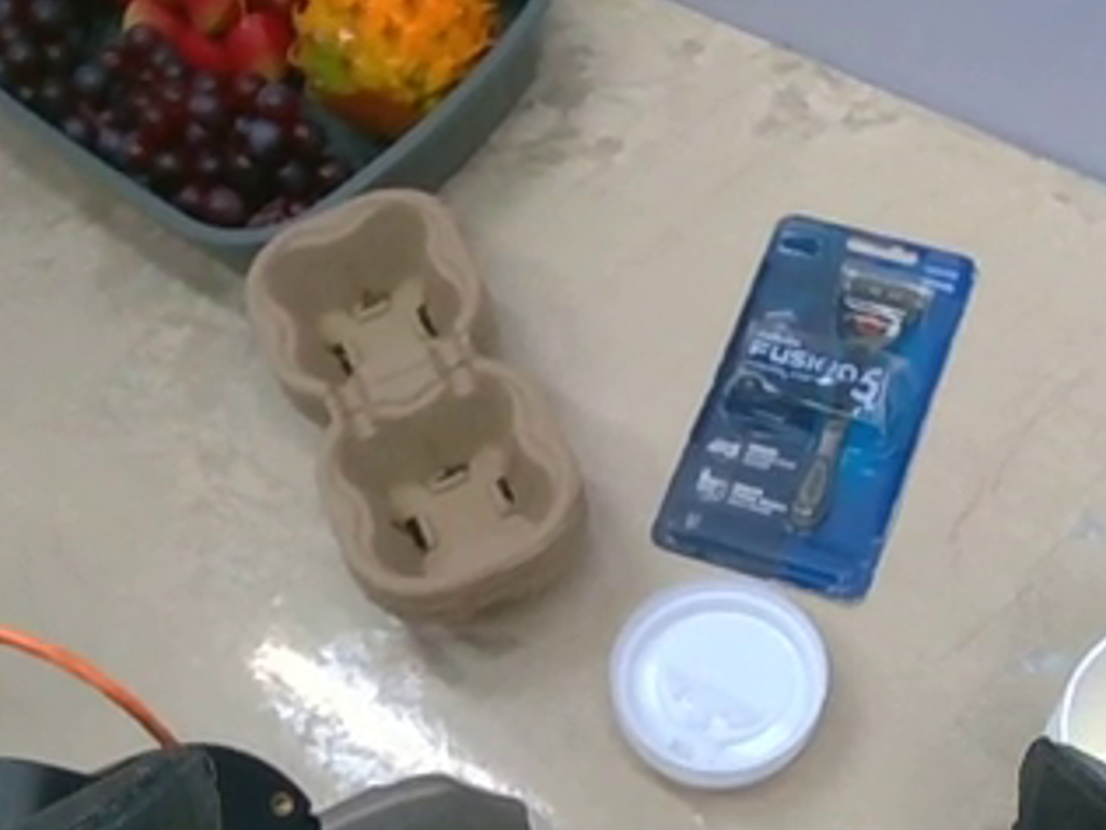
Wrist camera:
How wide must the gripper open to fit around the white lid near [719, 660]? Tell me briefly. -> 92 millimeters
